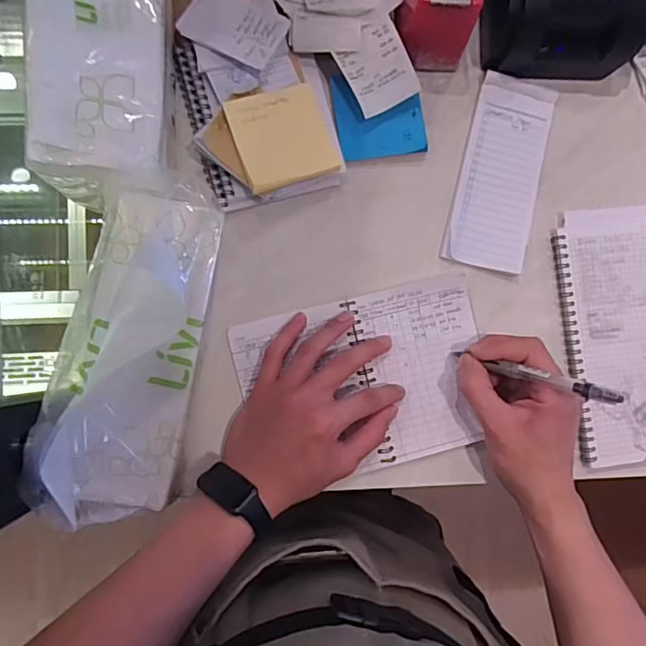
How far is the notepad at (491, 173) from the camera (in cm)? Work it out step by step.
Edges: (519, 80), (478, 268)
Actual size ≈ 17.1 cm
Apparent size = √((519 − 478)² + (268 − 80)²) = 192 px
Focal length ≈ 530 px
Depth = focal length × actual size / apparent size = 530 × 17.1 / 192 = 47.2 cm
